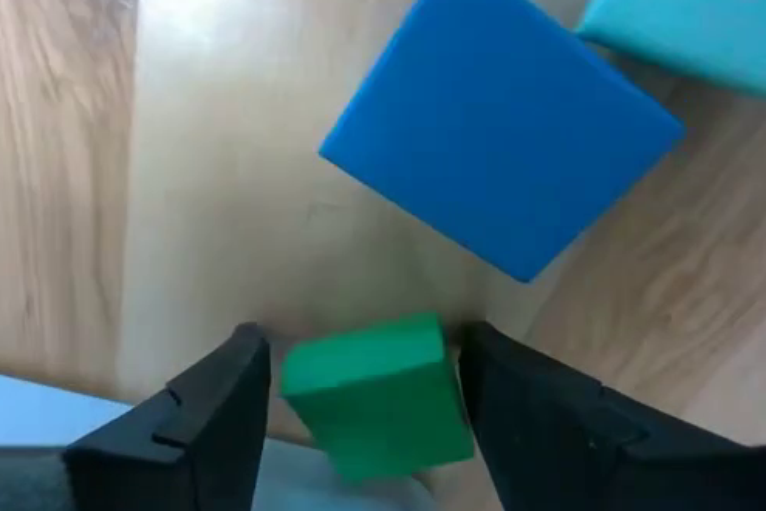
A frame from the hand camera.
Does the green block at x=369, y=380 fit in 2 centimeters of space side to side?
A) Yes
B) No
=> B
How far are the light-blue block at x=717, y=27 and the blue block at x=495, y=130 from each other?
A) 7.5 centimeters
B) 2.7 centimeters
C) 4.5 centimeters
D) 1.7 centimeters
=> B
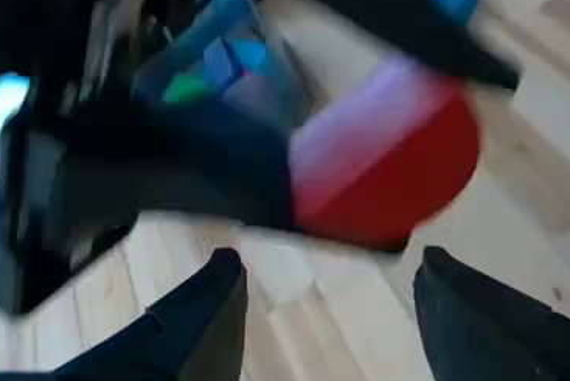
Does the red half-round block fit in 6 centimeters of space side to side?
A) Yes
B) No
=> A
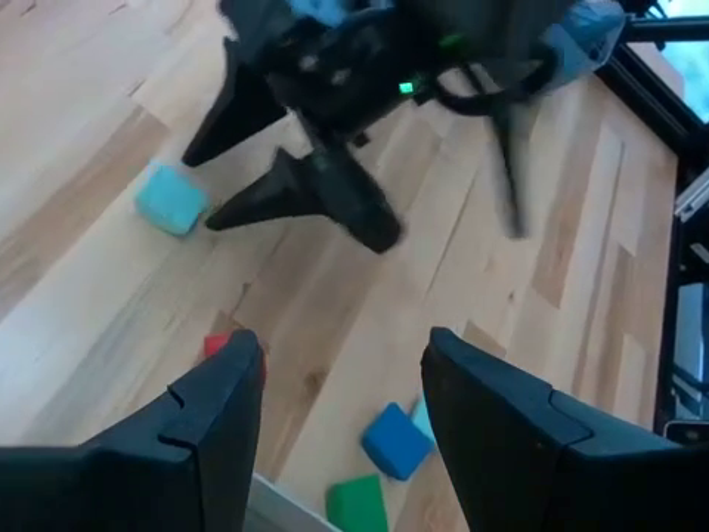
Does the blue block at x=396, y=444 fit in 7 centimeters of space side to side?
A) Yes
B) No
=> A
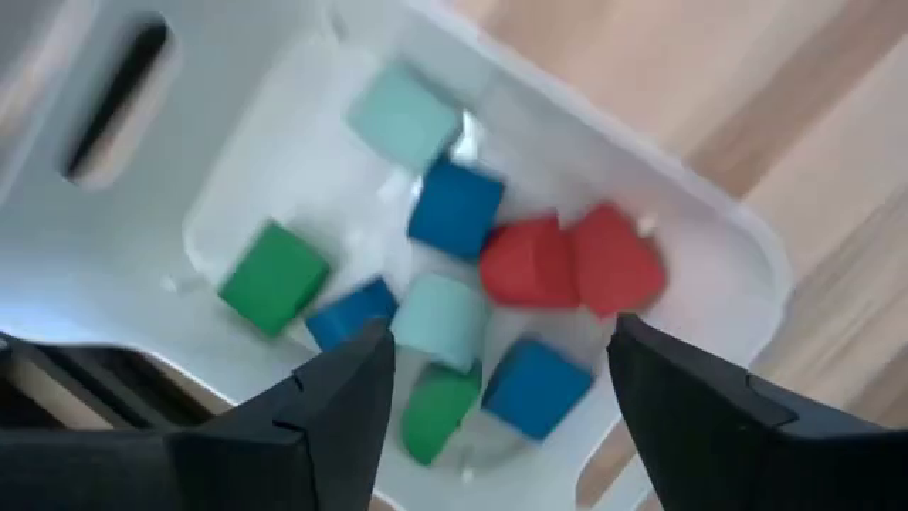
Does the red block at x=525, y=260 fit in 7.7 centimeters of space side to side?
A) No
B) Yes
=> B
